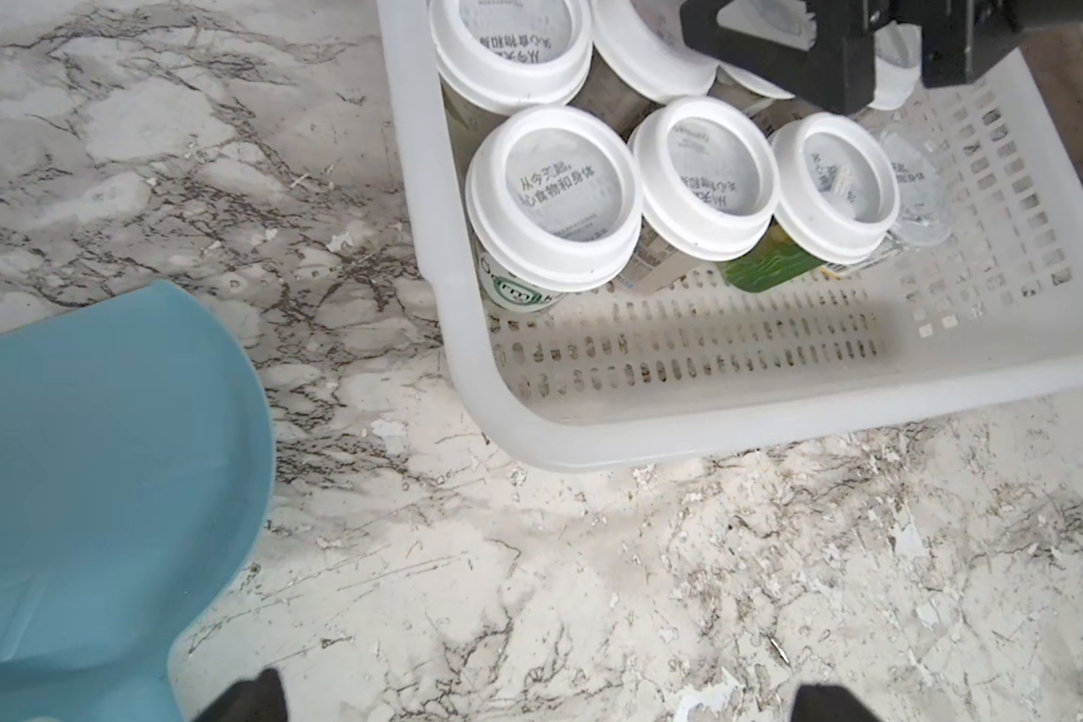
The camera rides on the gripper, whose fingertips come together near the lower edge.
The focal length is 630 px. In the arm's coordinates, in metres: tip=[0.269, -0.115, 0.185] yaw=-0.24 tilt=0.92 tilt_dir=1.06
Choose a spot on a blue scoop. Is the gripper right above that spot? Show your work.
Blue scoop: pixel (7, 506)
Spot straight below the gripper: (385, 670)
Error right in the image: about -0.137 m
Error up in the image: about 0.051 m
Image right, in the arm's axes = (cos(yaw), sin(yaw)) = (cos(-0.24), sin(-0.24)) = (0.971, -0.238)
Image up, in the arm's axes = (-sin(yaw), cos(yaw)) = (0.238, 0.971)
Move = error right * image right + error up * image up = -0.137 * (0.971, -0.238) + 0.051 * (0.238, 0.971) = (-0.121, 0.082) m
Target = tip + move = (0.269, -0.115) + (-0.121, 0.082) = (0.148, -0.033) m
Length of the move = sqrt((-0.121)^2 + 0.082^2) = 0.146 m
Lined up (within 0.02 m)? 0.146 >= 0.02, so no
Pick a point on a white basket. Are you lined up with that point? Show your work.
White basket: pixel (691, 370)
Spot straight below the gripper: (385, 670)
Error right in the image: about 0.149 m
Error up in the image: about 0.136 m
Image right, in the arm's axes = (cos(yaw), sin(yaw)) = (cos(-0.24), sin(-0.24)) = (0.971, -0.238)
Image up, in the arm's axes = (-sin(yaw), cos(yaw)) = (0.238, 0.971)
Move = error right * image right + error up * image up = 0.149 * (0.971, -0.238) + 0.136 * (0.238, 0.971) = (0.177, 0.097) m
Target = tip + move = (0.269, -0.115) + (0.177, 0.097) = (0.446, -0.018) m
Length of the move = sqrt(0.177^2 + 0.097^2) = 0.202 m
Lined up (within 0.02 m)? 0.202 >= 0.02, so no
